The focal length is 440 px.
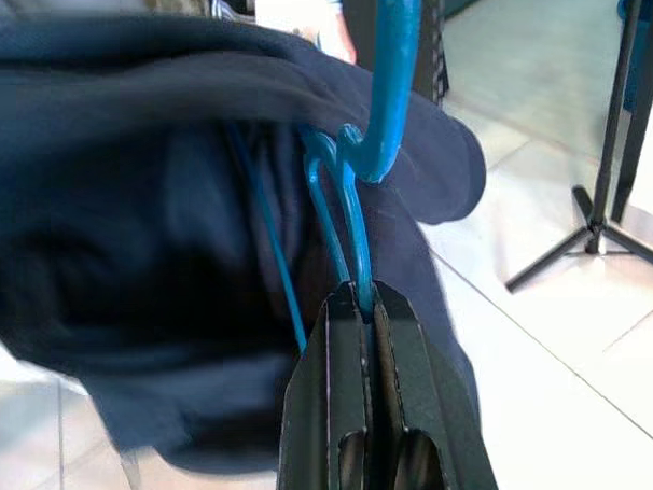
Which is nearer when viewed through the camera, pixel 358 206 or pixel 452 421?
pixel 452 421

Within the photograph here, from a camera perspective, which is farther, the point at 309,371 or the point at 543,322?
the point at 543,322

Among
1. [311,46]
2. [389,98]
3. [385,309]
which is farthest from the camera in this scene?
[311,46]

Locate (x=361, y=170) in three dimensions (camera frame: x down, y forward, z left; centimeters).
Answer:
(-1.4, 7.9, -0.6)

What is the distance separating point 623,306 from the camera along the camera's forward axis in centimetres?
82.0

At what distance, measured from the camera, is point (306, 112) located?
0.372 feet

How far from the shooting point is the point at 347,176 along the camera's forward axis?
8.8 centimetres

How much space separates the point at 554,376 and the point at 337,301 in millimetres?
868

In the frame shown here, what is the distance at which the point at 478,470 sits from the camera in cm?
6.2

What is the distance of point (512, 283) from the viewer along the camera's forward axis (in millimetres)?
925

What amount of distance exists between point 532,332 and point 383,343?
35.15 inches

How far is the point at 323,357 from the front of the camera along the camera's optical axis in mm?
75

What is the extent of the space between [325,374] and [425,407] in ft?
0.05

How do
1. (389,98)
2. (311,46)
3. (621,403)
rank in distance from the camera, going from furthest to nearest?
(621,403), (311,46), (389,98)

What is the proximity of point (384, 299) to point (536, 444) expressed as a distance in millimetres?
844

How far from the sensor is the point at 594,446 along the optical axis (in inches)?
28.95

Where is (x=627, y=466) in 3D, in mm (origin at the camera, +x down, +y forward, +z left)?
(361, 705, -489)

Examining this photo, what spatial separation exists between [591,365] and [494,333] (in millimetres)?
178

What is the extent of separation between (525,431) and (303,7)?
851mm

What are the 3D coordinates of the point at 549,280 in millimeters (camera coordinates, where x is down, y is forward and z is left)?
(75, 905, -468)

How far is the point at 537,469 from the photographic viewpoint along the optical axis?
0.75 m

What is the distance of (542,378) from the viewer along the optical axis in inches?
32.09

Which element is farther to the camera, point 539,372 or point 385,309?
point 539,372
